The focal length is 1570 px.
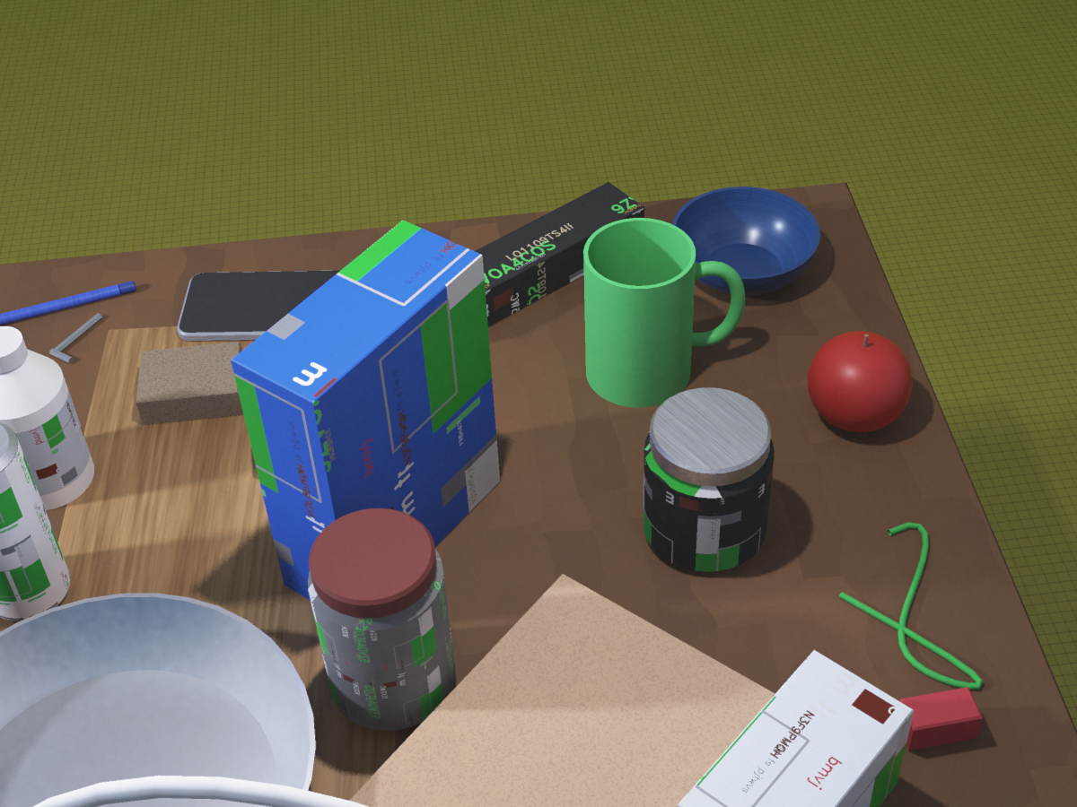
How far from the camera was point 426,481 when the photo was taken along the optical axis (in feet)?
3.197

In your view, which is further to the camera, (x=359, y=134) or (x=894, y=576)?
(x=359, y=134)

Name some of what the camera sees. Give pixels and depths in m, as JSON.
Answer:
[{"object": "box", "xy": [188, 384], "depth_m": 1.105}]

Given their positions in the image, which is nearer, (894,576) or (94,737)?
(94,737)

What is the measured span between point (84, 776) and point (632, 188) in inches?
70.98

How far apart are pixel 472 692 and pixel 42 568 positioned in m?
0.281

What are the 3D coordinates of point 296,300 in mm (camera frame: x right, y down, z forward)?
(-183, -78, 1188)

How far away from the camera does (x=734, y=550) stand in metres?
0.980

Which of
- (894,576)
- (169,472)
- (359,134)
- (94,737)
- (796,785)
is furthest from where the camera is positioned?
(359,134)

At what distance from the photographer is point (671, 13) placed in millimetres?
2946

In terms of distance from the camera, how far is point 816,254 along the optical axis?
1219mm

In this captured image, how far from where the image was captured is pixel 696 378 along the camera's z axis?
1.124m

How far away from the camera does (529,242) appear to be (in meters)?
1.184

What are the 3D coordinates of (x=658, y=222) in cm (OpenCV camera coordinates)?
(8.2, -12.4, 107.8)

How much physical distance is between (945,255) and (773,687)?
63.25 inches

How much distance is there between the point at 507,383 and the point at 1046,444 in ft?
4.016

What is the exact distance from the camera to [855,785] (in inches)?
31.74

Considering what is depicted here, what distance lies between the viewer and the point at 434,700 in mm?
913
